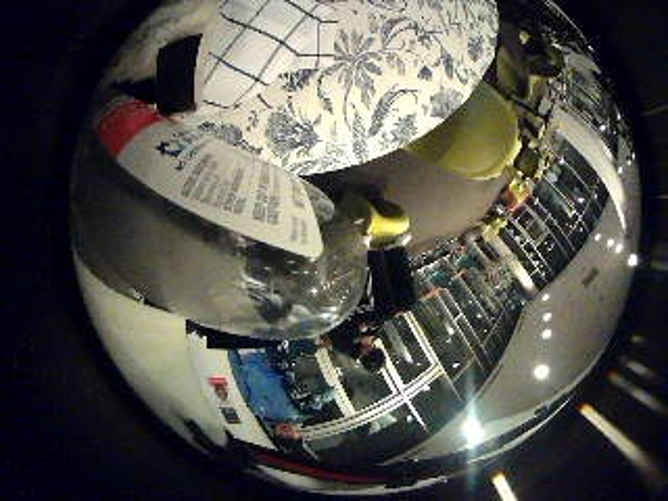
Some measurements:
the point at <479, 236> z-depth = 423.5 centimetres
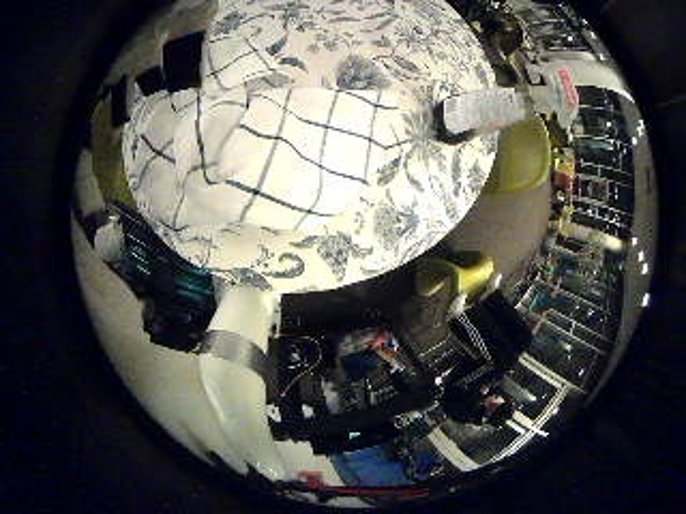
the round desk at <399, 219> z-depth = 26.5 centimetres
